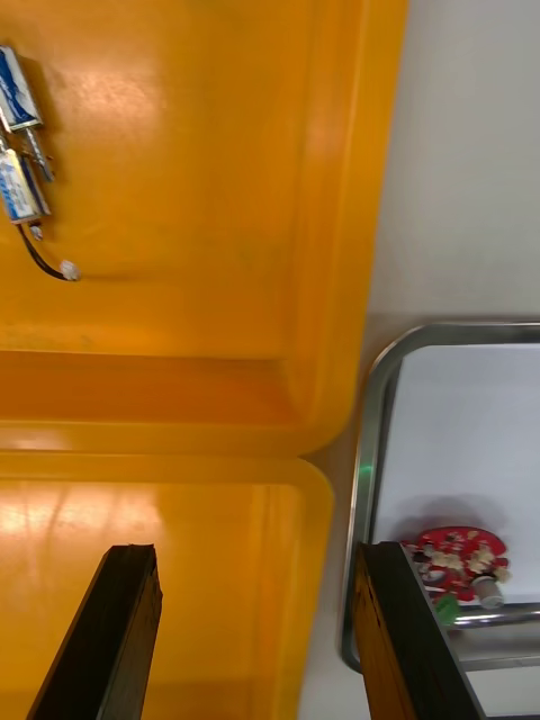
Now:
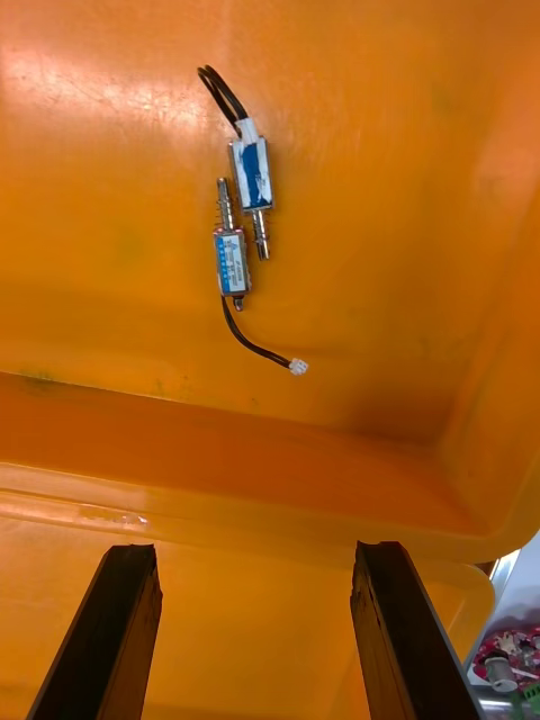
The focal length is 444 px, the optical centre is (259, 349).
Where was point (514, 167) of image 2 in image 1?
[285, 55]
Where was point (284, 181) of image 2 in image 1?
[56, 98]
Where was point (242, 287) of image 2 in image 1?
[29, 211]
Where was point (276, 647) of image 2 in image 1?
[178, 604]
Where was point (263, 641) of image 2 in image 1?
[164, 600]
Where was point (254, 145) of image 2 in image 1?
[3, 55]
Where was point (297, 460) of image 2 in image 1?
[121, 385]
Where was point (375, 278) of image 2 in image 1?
[175, 190]
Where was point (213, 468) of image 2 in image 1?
[20, 399]
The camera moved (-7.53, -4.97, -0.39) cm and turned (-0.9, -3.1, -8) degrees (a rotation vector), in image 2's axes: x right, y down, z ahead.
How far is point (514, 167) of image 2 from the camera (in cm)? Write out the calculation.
Same point in image 1: (285, 55)
Lens distortion: small
Without the rotation = (285, 55) rotated by (0.9, 3.1, 8) degrees = (352, 51)
Disparity in x = 352 − 514 = -162 px
Pixels from centre = 352 − 259 = 93 px
Depth = (focal length × move right − pixels from centre × move ahead) / disparity = (444 × (-7.53) − 93 × (-0.39)) / (-162) = (-3343.32 − (-36.27)) / (-162) = -3307.05 / (-162) = 20.4 cm
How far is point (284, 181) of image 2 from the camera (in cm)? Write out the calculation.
Same point in image 1: (56, 98)
Lens distortion: small
Without the rotation = (56, 98) rotated by (0.9, 3.1, 8) degrees = (119, 70)
Disparity in x = 119 − 284 = -165 px
Pixels from centre = 119 − 259 = -140 px
Depth = (focal length × move right − pixels from centre × move ahead) / disparity = (444 × (-7.53) − (-140) × (-0.39)) / (-165) = (-3343.32 − 54.6) / (-165) = -3397.92 / (-165) = 20.6 cm
